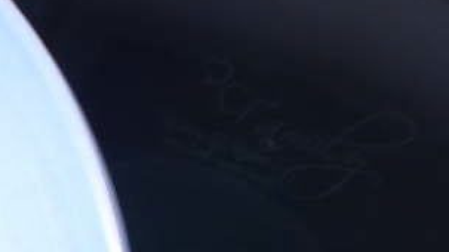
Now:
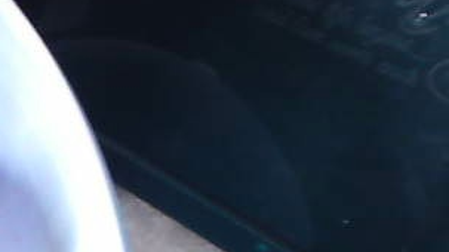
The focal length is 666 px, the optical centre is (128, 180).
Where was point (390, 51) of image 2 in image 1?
[254, 163]
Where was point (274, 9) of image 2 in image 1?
[175, 138]
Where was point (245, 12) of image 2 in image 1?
[155, 140]
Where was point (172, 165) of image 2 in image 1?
out of view
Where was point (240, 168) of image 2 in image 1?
out of view
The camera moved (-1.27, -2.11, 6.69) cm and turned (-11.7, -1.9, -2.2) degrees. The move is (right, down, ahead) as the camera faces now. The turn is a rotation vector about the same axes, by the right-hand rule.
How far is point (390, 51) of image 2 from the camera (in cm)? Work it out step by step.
In image 1: (254, 163)
Lens distortion: small
Corrected for the turn = (254, 163) rotated by (11.7, 1.9, 2.2) degrees = (284, 29)
Disparity in x = 284 - 390 = -106 px
Pixels from centre = 284 - 128 = 156 px
Depth = (focal length * move right - pixels from centre * move ahead) / disparity = (666 * (-1.27) - 156 * 6.69) / (-106) = (-845.82 - 1043.64) / (-106) = -1889.46 / (-106) = 17.8 cm
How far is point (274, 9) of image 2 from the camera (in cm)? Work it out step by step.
In image 1: (175, 138)
Lens distortion: small
Corrected for the turn = (175, 138) rotated by (11.7, 1.9, 2.2) degrees = (204, 0)
Disparity in x = 204 - 274 = -70 px
Pixels from centre = 204 - 128 = 76 px
Depth = (focal length * move right - pixels from centre * move ahead) / disparity = (666 * (-1.27) - 76 * 6.69) / (-70) = (-845.82 - 508.44) / (-70) = -1354.26 / (-70) = 19.3 cm
